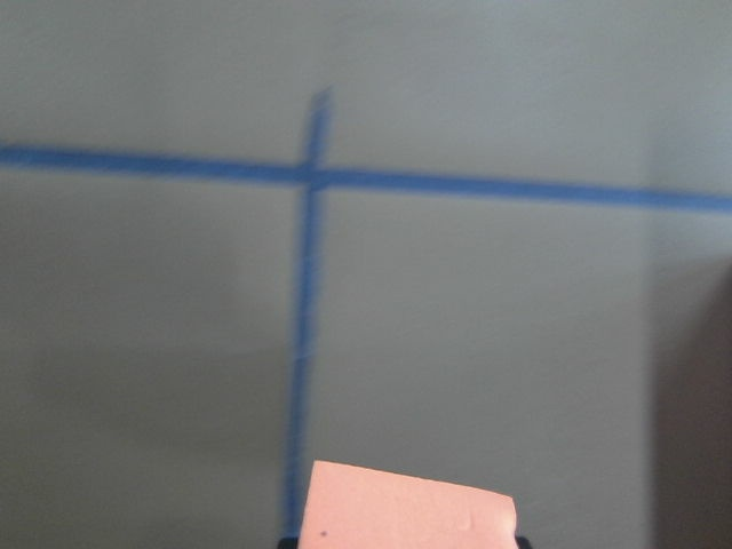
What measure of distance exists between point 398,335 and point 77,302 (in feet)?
0.489

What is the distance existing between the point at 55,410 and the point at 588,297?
0.268 metres

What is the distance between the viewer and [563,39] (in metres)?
0.293

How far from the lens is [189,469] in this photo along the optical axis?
9.58 inches

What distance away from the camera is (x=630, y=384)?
0.292 meters

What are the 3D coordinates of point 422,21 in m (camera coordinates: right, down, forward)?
(0.029, -0.133, 0.277)

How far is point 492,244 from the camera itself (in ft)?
0.915

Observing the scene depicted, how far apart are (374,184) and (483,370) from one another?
0.361 ft

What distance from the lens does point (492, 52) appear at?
11.18 inches

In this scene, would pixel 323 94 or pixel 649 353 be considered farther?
pixel 649 353

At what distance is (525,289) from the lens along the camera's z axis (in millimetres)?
282

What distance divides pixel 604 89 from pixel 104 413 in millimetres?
306

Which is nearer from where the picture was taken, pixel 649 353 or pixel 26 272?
pixel 26 272

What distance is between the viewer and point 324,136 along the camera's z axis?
0.863 feet

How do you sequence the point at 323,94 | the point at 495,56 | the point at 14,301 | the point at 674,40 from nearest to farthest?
the point at 14,301 < the point at 323,94 < the point at 495,56 < the point at 674,40

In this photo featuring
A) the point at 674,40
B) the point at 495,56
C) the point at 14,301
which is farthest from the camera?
the point at 674,40

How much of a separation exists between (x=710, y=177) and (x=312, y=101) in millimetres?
233

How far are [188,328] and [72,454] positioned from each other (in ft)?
0.240

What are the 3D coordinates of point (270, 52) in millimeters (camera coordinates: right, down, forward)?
(-47, -110, 259)

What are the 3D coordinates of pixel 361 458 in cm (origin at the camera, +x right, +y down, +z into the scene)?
(-0.2, 8.8, 26.0)

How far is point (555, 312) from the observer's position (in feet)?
0.934

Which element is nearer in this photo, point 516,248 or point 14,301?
point 14,301

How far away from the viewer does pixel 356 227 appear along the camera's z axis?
26.4cm
